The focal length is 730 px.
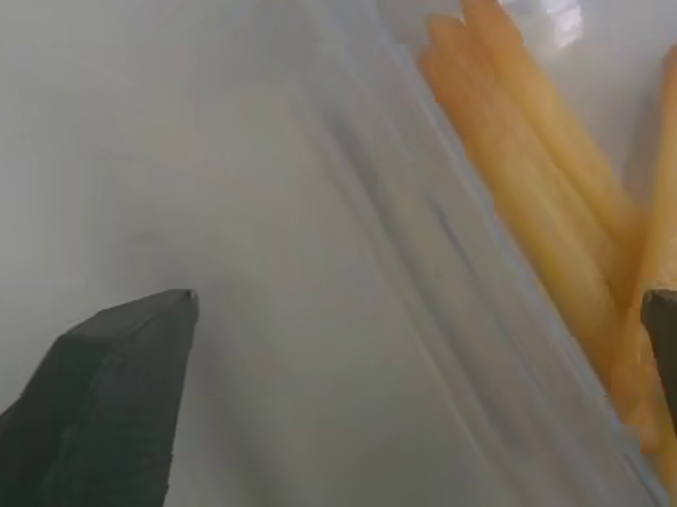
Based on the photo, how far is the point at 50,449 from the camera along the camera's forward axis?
2.48 inches

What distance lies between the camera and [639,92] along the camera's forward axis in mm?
151

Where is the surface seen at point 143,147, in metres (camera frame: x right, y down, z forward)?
(-0.036, -0.020, 0.138)

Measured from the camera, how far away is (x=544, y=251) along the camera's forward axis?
0.425 ft

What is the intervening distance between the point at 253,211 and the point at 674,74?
3.61 inches

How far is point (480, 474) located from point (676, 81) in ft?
0.295

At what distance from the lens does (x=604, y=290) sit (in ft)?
0.414

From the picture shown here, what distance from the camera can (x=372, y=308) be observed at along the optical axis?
132mm

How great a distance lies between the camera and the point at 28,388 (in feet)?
0.228

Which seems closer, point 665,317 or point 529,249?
point 665,317

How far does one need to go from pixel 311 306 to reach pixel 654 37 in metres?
0.098

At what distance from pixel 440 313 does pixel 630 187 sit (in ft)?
0.160

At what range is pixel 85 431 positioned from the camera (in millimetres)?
66

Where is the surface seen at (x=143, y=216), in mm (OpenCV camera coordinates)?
(-35, -7, 133)

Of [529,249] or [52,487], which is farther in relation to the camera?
[529,249]

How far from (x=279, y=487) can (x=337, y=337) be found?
27 millimetres

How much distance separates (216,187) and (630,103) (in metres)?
0.088

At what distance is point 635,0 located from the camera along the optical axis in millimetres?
159

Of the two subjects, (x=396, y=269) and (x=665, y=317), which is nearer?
(x=665, y=317)

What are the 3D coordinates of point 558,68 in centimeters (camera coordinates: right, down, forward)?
(4.7, -4.0, 15.2)

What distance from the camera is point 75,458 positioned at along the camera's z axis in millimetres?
64

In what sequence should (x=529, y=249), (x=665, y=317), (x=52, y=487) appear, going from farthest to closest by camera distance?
(x=529, y=249), (x=665, y=317), (x=52, y=487)

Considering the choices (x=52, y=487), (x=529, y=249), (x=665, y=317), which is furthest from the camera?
(x=529, y=249)
